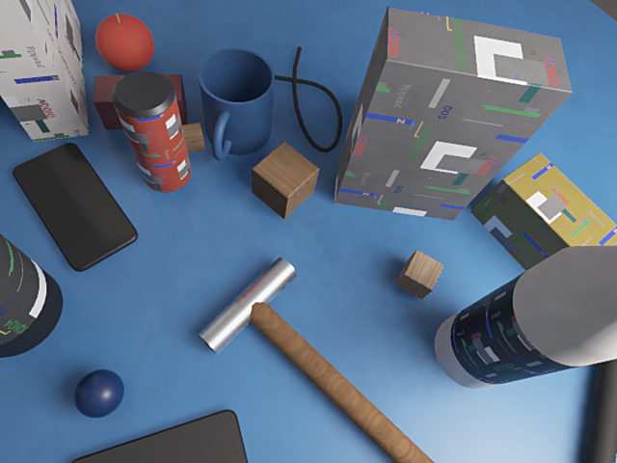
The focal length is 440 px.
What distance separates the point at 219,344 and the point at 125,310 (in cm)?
10.4

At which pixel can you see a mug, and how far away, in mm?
[236, 85], 525 mm

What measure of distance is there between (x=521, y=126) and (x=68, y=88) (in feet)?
1.46

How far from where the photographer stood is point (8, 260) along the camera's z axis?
0.33 m

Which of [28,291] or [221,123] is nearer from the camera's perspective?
[28,291]

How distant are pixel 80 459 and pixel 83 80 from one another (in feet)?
1.38

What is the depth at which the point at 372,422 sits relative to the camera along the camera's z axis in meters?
0.39

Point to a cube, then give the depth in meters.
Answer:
(419, 274), 0.450 meters

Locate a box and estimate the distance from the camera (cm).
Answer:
[444, 111], 36.0 cm

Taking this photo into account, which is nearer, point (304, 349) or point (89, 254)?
point (304, 349)

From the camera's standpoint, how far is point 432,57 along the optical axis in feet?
1.07

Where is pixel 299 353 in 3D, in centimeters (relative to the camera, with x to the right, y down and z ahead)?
(-0.9, 11.4, 40.9)

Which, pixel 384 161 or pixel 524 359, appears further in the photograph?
pixel 384 161

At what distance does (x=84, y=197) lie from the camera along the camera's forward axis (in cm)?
46.7

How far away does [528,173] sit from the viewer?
0.47 metres

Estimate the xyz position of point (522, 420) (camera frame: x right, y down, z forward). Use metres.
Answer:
(0.211, 0.186, 0.432)

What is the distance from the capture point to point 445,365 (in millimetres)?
434

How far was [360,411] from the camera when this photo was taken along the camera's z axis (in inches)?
15.48

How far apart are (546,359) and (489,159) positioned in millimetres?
187

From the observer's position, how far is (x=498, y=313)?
1.105ft
